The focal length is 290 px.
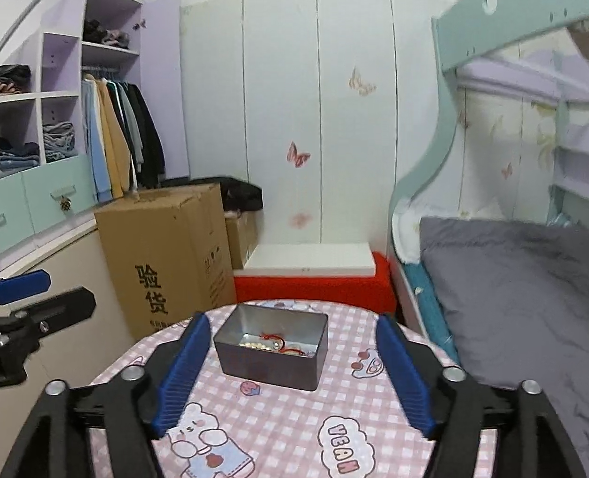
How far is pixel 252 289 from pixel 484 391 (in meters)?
1.351

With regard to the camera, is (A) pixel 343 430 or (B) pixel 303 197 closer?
(A) pixel 343 430

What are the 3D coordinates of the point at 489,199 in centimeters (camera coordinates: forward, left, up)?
(140.6, -112.8, 23.1)

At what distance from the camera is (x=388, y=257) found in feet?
5.114

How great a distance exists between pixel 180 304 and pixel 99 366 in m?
0.491

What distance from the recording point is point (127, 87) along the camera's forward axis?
3.819 ft

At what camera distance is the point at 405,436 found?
0.879 ft

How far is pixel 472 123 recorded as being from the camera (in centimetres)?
127.2

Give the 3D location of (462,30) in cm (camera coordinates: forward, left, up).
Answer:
(82.6, -70.3, 87.5)

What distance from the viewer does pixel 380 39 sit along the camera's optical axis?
46.97 inches

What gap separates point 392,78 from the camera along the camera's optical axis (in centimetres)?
126.5

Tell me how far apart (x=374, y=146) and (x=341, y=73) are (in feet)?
1.381

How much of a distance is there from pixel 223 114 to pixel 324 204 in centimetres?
74.4

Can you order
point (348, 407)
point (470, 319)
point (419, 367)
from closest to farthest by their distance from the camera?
1. point (419, 367)
2. point (348, 407)
3. point (470, 319)

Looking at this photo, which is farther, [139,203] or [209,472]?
[139,203]

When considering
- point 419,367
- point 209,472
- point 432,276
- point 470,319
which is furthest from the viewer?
point 432,276

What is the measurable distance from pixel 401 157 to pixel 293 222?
695 millimetres

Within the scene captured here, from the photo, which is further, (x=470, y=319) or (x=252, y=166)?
(x=252, y=166)

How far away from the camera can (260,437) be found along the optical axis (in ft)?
0.934

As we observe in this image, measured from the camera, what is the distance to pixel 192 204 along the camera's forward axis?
3.105 feet

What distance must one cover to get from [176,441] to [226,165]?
145.0cm

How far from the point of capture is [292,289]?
1354 mm

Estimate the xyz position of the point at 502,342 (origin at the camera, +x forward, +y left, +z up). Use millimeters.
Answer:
(628, -588, -288)
